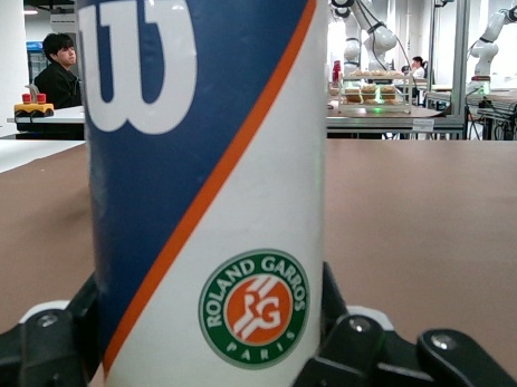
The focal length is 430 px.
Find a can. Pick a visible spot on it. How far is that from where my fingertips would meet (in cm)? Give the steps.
Where the fingertips would meet: at (215, 294), depth ≈ 16.4 cm
Can: at (207, 148), depth ≈ 9.7 cm
Forward = object depth - fingertip depth = 9.7 - 16.4 = -6.7 cm
Right of the fingertips ≈ 0.2 cm
Down from the fingertips ≈ -5.8 cm
Total distance = √(forward² + right² + down²) = √((-6.7)² + 0.2² + (-5.8)²) = 8.9 cm
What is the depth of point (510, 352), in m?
0.275
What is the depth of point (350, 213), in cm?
55.1
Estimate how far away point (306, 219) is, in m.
0.110
